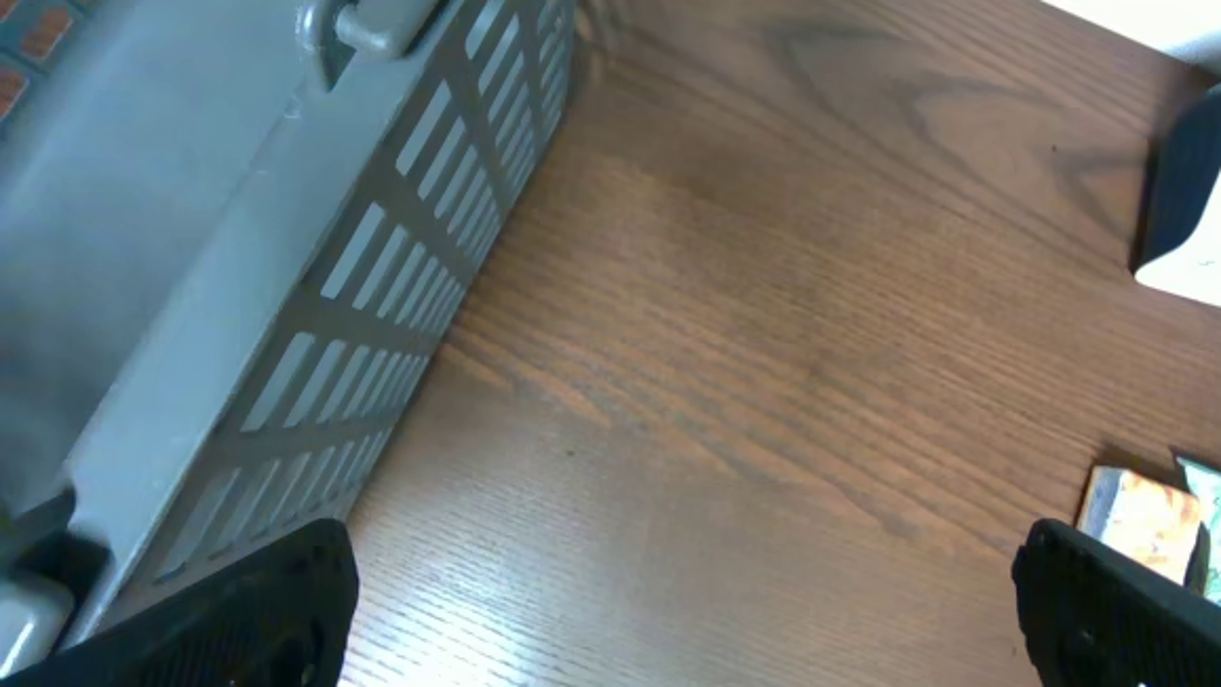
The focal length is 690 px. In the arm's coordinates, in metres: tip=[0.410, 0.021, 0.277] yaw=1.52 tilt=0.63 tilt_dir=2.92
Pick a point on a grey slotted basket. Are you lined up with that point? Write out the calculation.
Grey slotted basket: at (268, 475)
Where the gripper would land if lowered vertically: (615, 466)
Gap right in the image ~ -0.101 m
Gap up in the image ~ 0.005 m
Image right, in the arm's axes = (cos(yaw), sin(yaw)) = (cos(1.52), sin(1.52)) = (0.051, 0.999)
Image up, in the arm's axes = (-sin(yaw), cos(yaw)) = (-0.999, 0.051)
Move = gap right * image right + gap up * image up = -0.101 * (0.051, 0.999) + 0.005 * (-0.999, 0.051) = (-0.010, -0.101) m
Target = tip + move = (0.410, 0.021) + (-0.010, -0.101) = (0.400, -0.080) m
Length of the move = sqrt((-0.010)**2 + (-0.101)**2) = 0.101 m
Lined up (within 0.02 m)? 0.101 >= 0.02, so no
